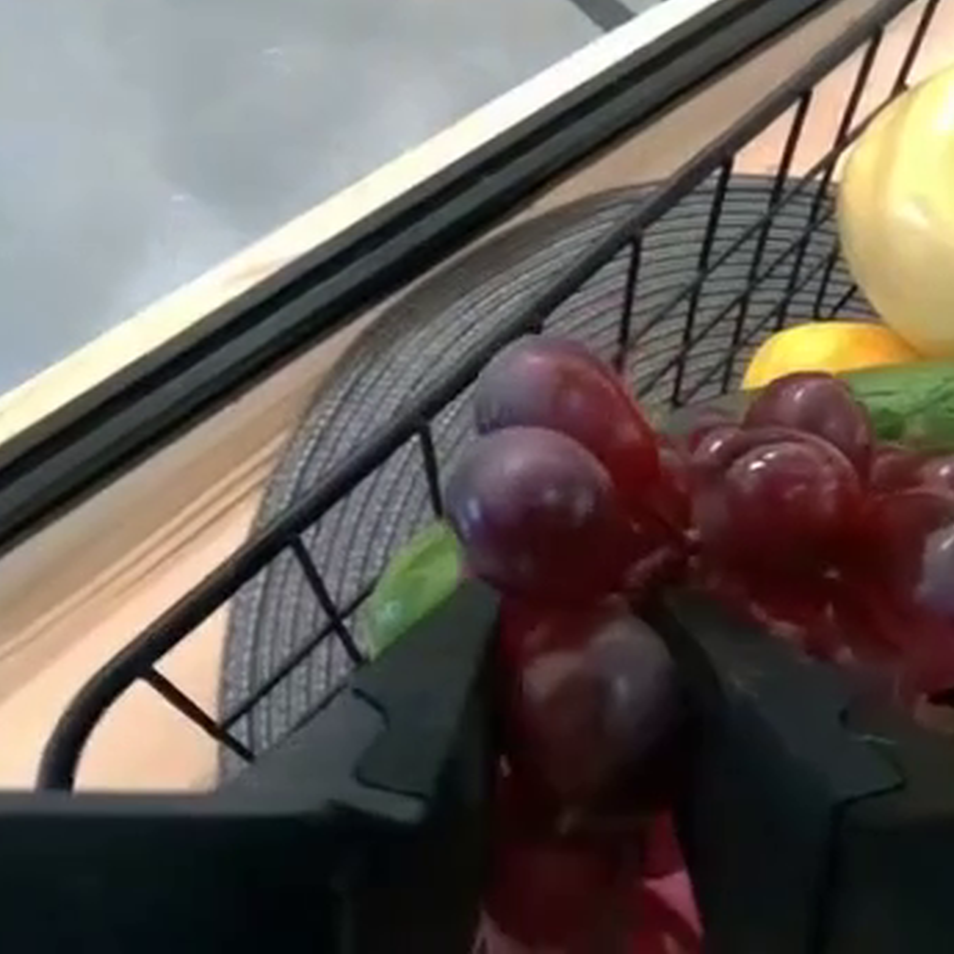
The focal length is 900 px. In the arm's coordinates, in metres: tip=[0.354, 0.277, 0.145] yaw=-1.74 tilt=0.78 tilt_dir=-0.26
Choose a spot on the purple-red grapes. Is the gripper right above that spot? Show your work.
Purple-red grapes: at (720, 524)
Going straight down, the gripper lands at: (589, 621)
Error right in the image ≈ 0.014 m
Error up in the image ≈ 0.008 m
Image right, in the arm's axes = (cos(yaw), sin(yaw)) = (cos(-1.74), sin(-1.74)) = (-0.168, -0.986)
Image up, in the arm's axes = (-sin(yaw), cos(yaw)) = (0.986, -0.168)
Move = error right * image right + error up * image up = 0.014 * (-0.168, -0.986) + 0.008 * (0.986, -0.168) = (0.006, -0.015) m
Goal = tip + move = (0.354, 0.277) + (0.006, -0.015) = (0.360, 0.262) m
Length of the move = sqrt(0.006^2 + (-0.015)^2) = 0.016 m
Lined up (within 0.02 m)? 0.016 < 0.02, so yes
